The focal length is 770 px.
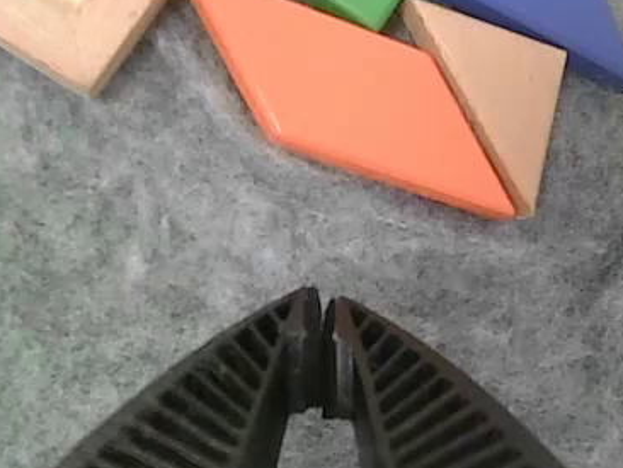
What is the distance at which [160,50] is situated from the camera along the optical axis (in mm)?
142

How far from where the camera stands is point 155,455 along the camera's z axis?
93mm

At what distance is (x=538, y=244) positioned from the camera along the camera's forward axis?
0.498 ft

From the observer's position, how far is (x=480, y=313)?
0.488ft

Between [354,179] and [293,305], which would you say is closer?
[293,305]

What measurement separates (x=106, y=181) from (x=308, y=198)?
3.6 centimetres

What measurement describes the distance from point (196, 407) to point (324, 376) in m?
0.027

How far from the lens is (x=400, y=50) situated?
0.143 meters

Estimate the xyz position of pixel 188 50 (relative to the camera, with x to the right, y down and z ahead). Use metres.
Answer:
(-0.023, -0.034, 0.143)

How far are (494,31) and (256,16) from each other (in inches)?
1.81

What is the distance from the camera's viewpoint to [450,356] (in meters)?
0.147

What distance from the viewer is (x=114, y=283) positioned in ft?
0.454

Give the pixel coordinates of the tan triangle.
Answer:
(499, 92)

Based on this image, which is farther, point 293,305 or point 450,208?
point 450,208

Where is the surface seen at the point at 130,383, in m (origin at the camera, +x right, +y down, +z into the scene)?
(-0.031, 0.026, 0.138)

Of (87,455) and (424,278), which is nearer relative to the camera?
(87,455)

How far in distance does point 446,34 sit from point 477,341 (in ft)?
0.193

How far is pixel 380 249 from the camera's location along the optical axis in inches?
5.76
